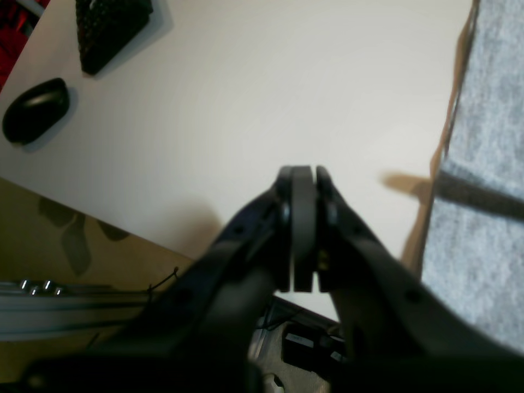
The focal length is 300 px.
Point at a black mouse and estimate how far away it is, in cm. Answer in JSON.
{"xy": [36, 108], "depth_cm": 40.8}
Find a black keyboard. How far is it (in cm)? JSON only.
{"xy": [109, 27], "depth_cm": 37.6}
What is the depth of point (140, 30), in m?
0.390
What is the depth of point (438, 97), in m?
0.205
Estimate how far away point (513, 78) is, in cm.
18.7
